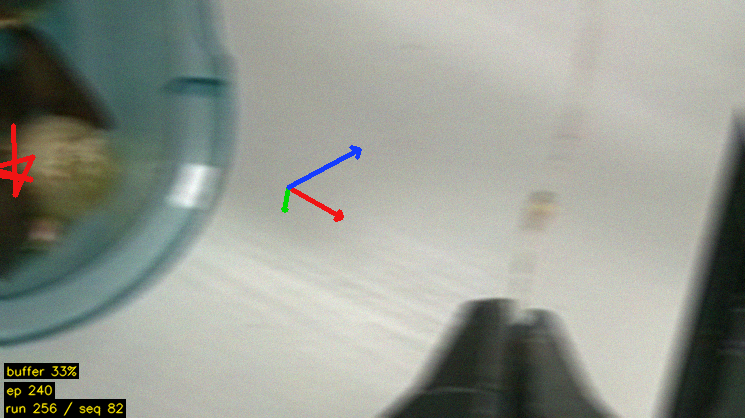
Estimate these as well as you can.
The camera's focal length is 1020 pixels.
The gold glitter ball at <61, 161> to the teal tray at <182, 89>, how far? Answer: 6.1 cm.
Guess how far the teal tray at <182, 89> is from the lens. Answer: 33.2 cm.
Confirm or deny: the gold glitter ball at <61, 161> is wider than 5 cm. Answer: No.
